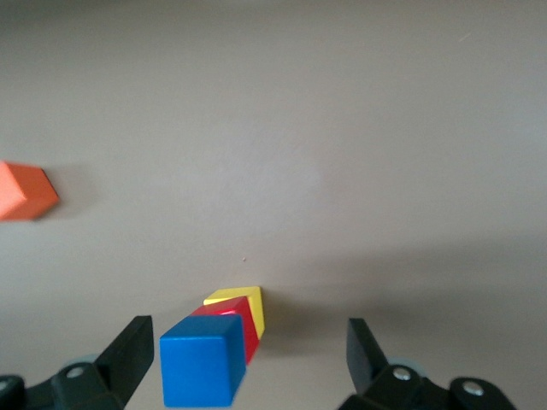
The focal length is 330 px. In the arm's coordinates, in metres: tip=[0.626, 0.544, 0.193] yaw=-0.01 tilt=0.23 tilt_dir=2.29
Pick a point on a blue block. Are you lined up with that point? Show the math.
Blue block: at (203, 360)
Spot straight below the gripper: (292, 270)
Gap right in the image ≈ -0.043 m
Gap up in the image ≈ -0.035 m
Image right, in the arm's axes = (cos(yaw), sin(yaw)) = (cos(-0.01), sin(-0.01)) = (1.000, -0.010)
Image up, in the arm's axes = (-sin(yaw), cos(yaw)) = (0.010, 1.000)
Move = gap right * image right + gap up * image up = -0.043 * (1.000, -0.010) + (-0.035) * (0.010, 1.000) = (-0.043, -0.035) m
Goal = tip + move = (0.626, 0.544) + (-0.043, -0.035) = (0.583, 0.509) m
Length of the move = sqrt((-0.043)^2 + (-0.035)^2) = 0.055 m
Lined up (within 0.02 m)? 0.055 >= 0.02, so no
